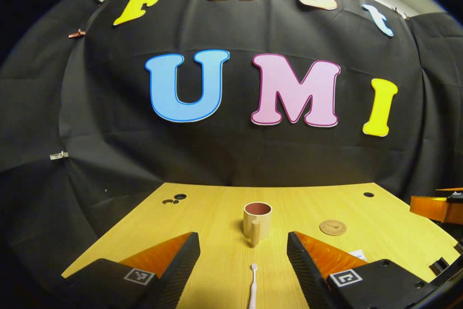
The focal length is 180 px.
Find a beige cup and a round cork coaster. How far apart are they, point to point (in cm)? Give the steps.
Beige cup: pixel (257, 221), depth ~ 39.3 cm
Round cork coaster: pixel (332, 227), depth ~ 46.8 cm
Gap across the image ~ 25.4 cm
Depth gap = 46.8 - 39.3 = 7.5 cm
Total distance = sqrt(gap across the image**2 + depth gap**2) = sqrt(25.4**2 + 7.5**2) = 26.5 cm
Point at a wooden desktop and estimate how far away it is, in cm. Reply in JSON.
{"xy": [218, 212], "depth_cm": 57.0}
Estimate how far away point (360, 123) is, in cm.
64.4
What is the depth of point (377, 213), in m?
0.507
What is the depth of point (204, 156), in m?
0.715
